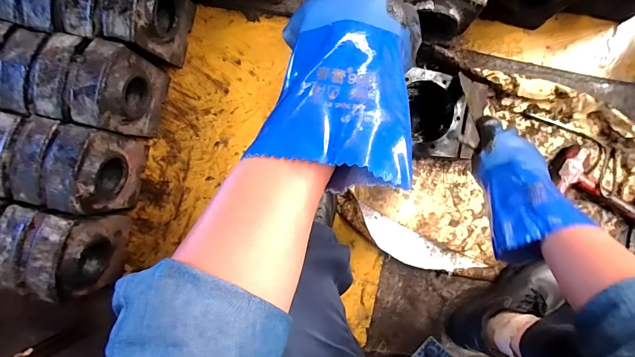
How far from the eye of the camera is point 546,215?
0.38 metres

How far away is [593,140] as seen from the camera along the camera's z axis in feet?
2.23

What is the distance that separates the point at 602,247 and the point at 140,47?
722 mm

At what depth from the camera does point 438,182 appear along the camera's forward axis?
706 millimetres

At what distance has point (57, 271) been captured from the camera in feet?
1.96

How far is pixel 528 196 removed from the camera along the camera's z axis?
402mm

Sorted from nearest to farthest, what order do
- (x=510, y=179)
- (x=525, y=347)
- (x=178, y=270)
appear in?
(x=178, y=270), (x=510, y=179), (x=525, y=347)

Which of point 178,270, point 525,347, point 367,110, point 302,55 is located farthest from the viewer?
point 525,347

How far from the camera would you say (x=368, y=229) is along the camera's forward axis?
68.9cm

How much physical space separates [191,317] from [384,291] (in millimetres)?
593

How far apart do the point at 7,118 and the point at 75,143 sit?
0.405 feet

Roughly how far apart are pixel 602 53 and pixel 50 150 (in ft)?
3.44

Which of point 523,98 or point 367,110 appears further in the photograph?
point 523,98

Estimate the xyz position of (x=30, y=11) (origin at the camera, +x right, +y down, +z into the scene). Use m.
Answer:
(-0.486, -0.283, 0.582)

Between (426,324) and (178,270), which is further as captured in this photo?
(426,324)

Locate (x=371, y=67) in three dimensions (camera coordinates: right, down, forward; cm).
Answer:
(3.7, -7.5, 23.2)

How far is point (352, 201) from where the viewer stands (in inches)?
27.56

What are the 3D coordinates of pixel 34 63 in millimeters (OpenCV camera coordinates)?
(-476, -193, 579)

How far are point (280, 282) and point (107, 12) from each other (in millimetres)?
599

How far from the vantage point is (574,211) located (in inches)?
15.10

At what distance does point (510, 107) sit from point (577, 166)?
16.5 centimetres

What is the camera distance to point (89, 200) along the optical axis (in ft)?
2.05

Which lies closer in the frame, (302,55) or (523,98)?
(302,55)
